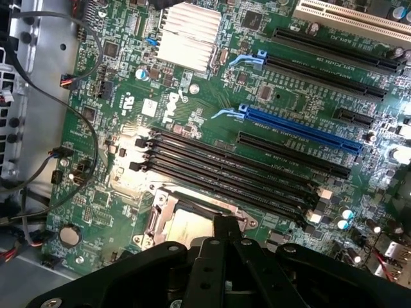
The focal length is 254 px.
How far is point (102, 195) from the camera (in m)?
0.236
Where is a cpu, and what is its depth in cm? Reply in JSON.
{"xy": [186, 228], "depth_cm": 22.0}
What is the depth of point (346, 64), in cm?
18.4
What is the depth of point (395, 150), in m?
0.189
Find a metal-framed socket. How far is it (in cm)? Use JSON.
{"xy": [161, 218], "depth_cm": 22.3}
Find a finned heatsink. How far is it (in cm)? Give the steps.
Pixel: (186, 42)
Edges: (162, 28), (215, 43)
Span in pixels = √((215 − 162)² + (43 − 28)²) = 55 px
Actual span ≈ 4.3 cm
Distance = focal length × actual span / span in pixels = 254 × 4.3 / 55 = 19.9 cm
